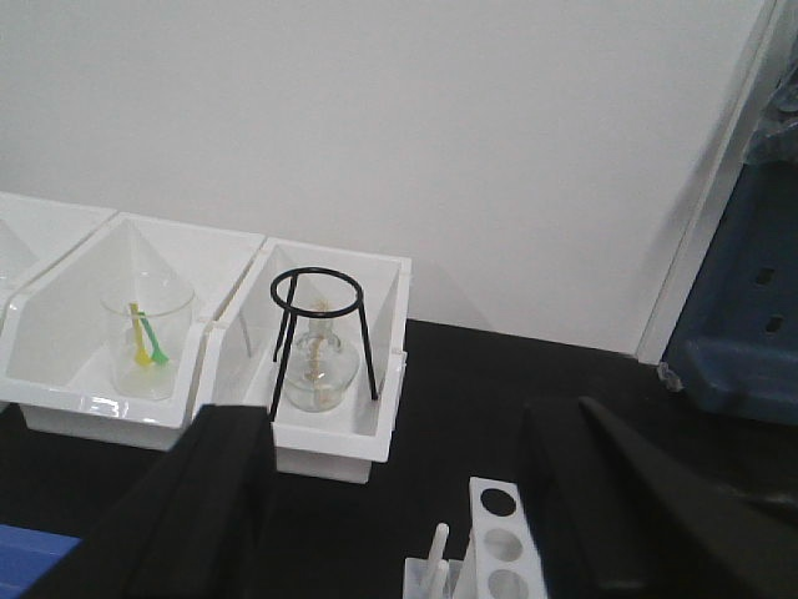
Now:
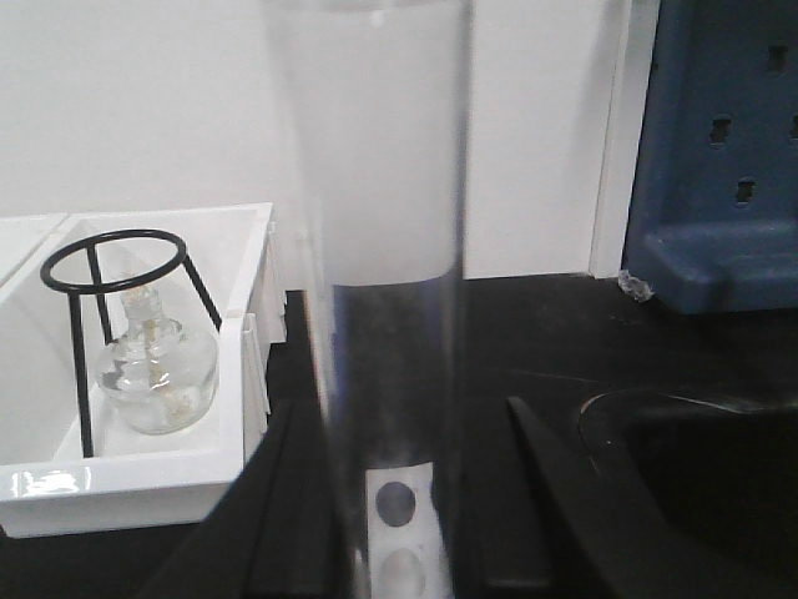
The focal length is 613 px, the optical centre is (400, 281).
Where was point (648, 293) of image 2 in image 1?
[679, 386]
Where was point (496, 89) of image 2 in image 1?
[596, 207]
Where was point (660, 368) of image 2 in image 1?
[675, 449]
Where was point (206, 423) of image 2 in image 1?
[340, 412]
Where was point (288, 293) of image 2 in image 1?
hidden
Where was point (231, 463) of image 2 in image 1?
[381, 451]
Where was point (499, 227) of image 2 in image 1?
[572, 306]
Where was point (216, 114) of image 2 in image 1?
[382, 181]
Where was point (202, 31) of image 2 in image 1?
[390, 124]
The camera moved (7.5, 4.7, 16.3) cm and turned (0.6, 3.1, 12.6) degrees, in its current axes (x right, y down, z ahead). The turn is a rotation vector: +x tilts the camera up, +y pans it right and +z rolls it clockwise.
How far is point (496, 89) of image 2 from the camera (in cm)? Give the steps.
In image 1: (596, 207)
Lens distortion: small
With the camera's turn undone = (596, 207) rotated by (-0.6, -3.1, -12.6) degrees = (540, 178)
Shift in y = 178 - 89 = 89 px
Pixels from centre = 178 - 281 = -103 px
Depth = (focal length * move down - pixels from centre * move ahead) / shift = (613 * 4.7 - (-103) * 16.3) / 89 = (2881.1 - (-1678.9)) / 89 = 4560 / 89 = 51.2 cm
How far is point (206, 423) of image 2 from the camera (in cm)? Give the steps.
In image 1: (340, 412)
Lens distortion: small
With the camera's turn undone = (340, 412) rotated by (-0.6, -3.1, -12.6) degrees = (337, 433)
Shift in x = 337 - 206 = 131 px
Pixels from centre = 337 - 400 = -63 px
Depth = (focal length * move right - pixels from centre * move ahead) / shift = (613 * 7.5 - (-63) * 16.3) / 131 = (4597.5 - (-1026.9)) / 131 = 5624.4 / 131 = 42.9 cm
